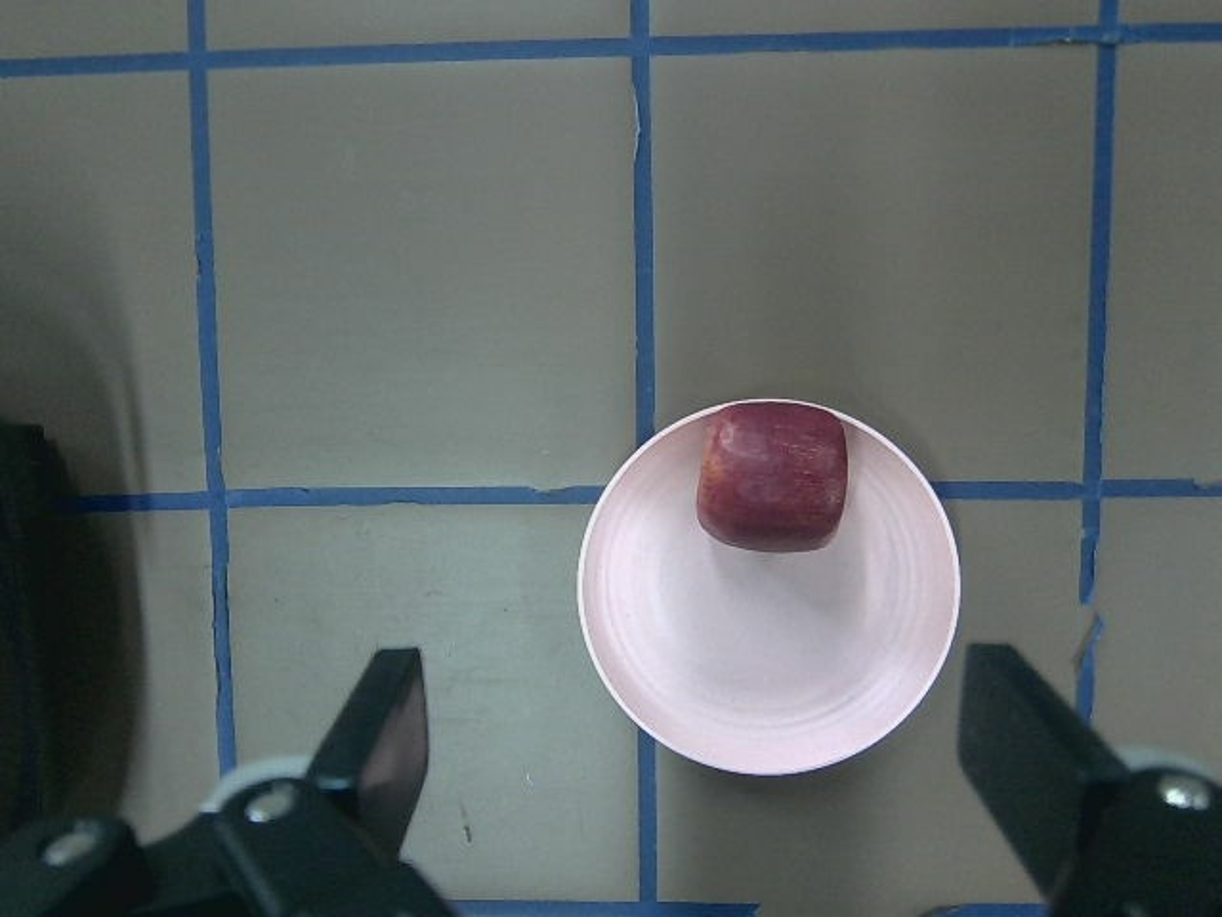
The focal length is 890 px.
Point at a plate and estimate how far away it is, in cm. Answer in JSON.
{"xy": [760, 663], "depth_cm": 48.2}
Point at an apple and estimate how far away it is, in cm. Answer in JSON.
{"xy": [774, 467], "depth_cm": 40.1}
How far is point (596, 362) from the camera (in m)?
0.48
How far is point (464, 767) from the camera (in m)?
0.50
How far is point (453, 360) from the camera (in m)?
0.48
